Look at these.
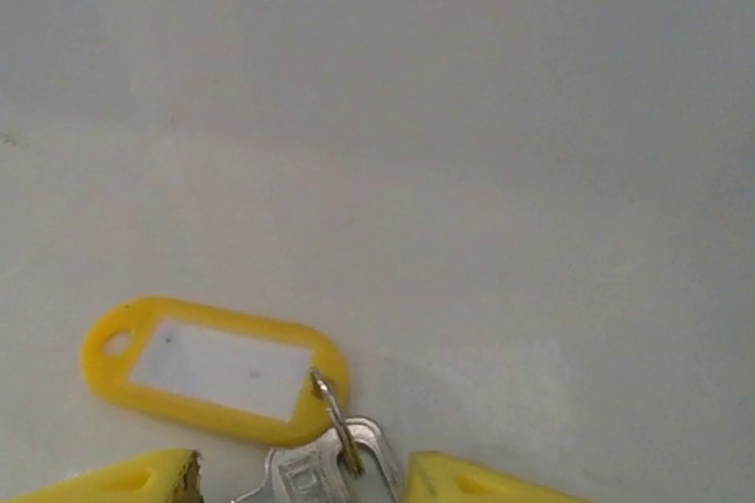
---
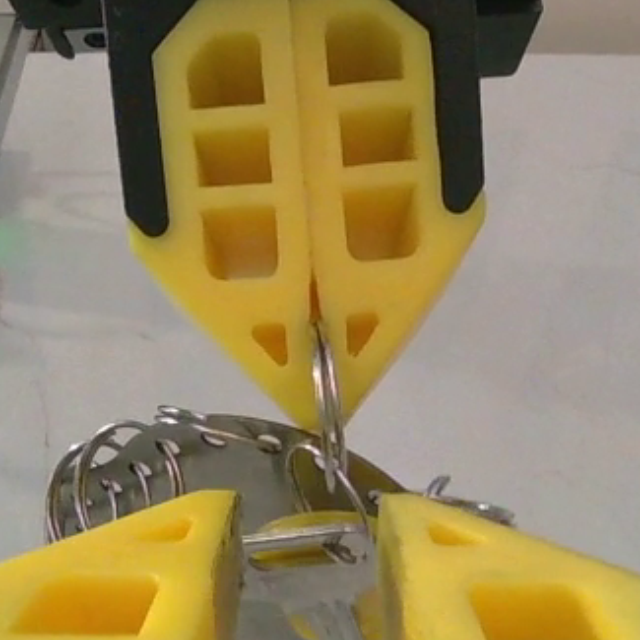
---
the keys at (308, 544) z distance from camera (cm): 11.1
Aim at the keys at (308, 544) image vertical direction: down
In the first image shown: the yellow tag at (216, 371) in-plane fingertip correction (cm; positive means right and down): (-1.5, -0.4)
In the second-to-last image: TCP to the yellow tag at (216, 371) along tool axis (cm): 2.0
